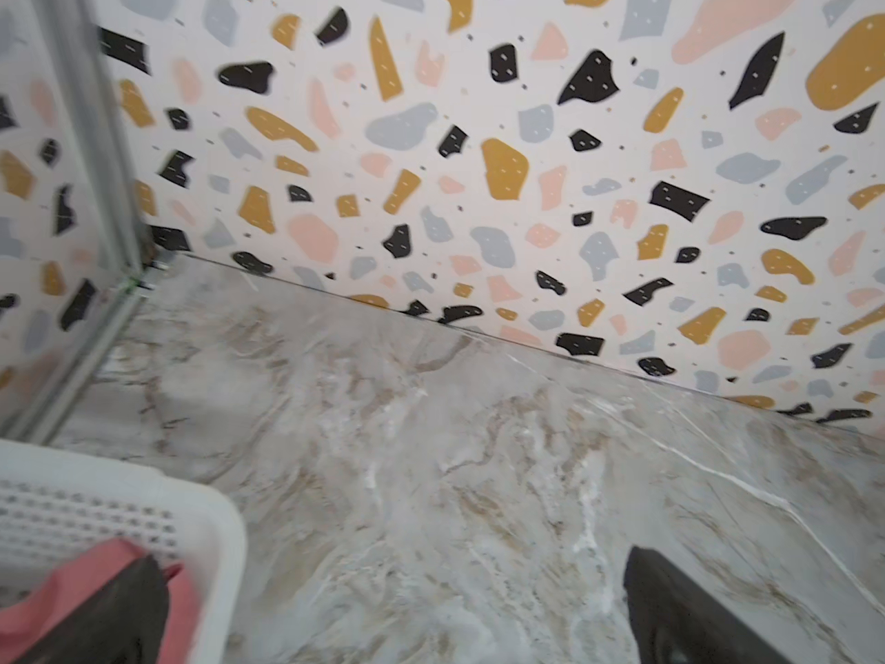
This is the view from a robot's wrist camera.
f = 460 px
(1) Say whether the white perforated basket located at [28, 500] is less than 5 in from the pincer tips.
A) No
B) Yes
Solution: A
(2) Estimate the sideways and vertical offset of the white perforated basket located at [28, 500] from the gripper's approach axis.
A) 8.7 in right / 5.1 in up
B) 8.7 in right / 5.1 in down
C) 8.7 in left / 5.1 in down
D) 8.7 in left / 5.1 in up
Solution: C
